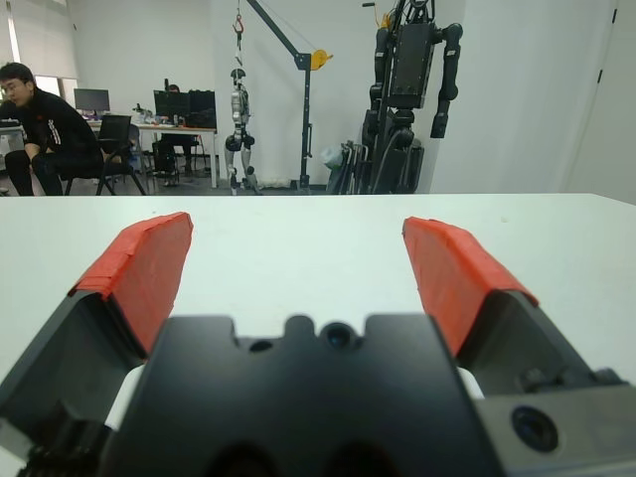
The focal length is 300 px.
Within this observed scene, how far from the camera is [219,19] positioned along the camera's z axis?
3077mm

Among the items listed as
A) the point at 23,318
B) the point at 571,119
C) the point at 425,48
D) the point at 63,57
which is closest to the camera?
the point at 23,318

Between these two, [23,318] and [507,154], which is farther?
[507,154]

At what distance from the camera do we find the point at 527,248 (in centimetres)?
44.4

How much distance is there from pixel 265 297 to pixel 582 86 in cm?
385.2

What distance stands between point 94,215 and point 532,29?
11.777 feet

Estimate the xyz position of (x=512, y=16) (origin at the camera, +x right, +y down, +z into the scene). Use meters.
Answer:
(1.814, -1.986, 2.468)

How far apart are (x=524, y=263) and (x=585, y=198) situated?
0.700 metres

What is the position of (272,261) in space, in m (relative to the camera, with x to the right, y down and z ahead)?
(-0.032, 0.014, 0.361)

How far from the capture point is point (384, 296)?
0.298 meters

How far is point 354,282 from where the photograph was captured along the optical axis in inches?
12.68

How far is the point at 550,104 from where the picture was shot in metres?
2.721

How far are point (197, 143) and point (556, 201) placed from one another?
3904 millimetres

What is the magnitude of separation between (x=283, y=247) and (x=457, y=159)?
3157mm

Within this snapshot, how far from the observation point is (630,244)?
0.490 m

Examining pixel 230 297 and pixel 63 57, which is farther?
pixel 63 57

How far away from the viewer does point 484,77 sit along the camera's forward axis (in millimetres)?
2668

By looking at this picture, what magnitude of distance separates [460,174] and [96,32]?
4556 mm

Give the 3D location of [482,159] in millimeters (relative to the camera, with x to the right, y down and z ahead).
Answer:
(1818, -896, 2958)

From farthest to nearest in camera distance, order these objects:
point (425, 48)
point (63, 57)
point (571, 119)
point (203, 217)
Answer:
point (63, 57), point (571, 119), point (425, 48), point (203, 217)

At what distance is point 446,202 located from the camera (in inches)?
27.88

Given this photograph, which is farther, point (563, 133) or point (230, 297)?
point (563, 133)

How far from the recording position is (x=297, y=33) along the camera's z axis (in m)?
3.084
